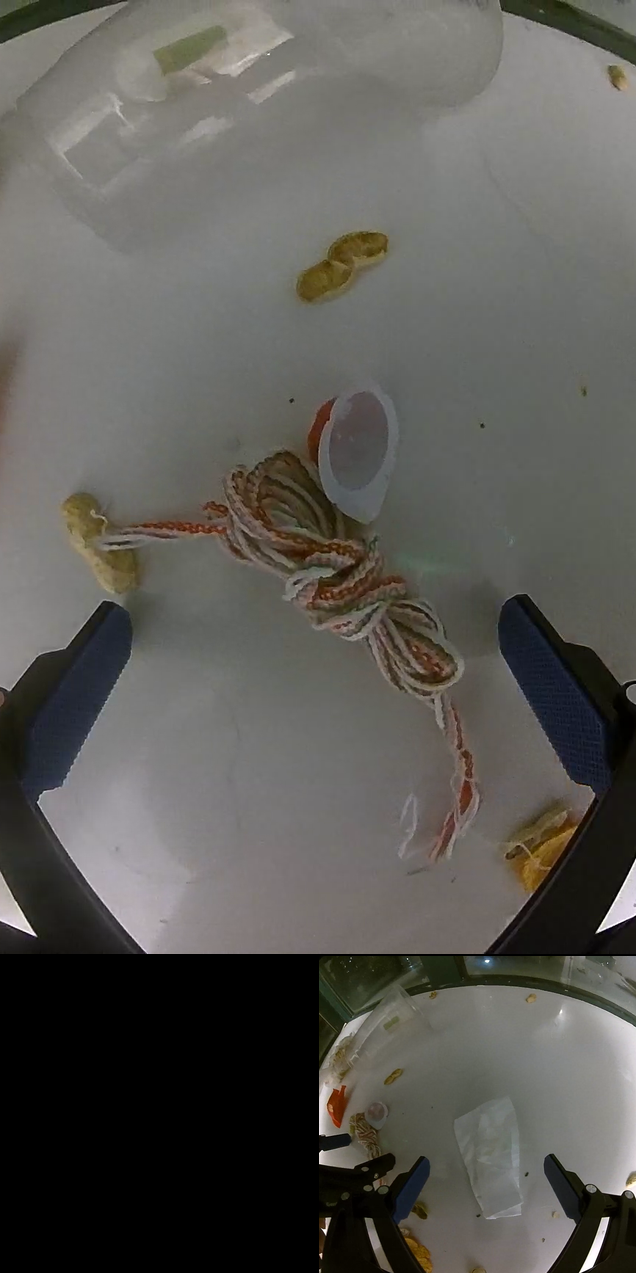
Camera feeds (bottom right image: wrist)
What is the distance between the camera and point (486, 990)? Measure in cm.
Approx. 22.6 cm
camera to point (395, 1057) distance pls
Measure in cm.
Approx. 21.0 cm
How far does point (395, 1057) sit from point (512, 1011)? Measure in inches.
Approx. 7.8 in
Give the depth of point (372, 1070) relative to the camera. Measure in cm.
Approx. 21.6 cm
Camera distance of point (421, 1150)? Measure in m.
Approx. 0.153 m
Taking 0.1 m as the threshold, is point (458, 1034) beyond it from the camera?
Yes
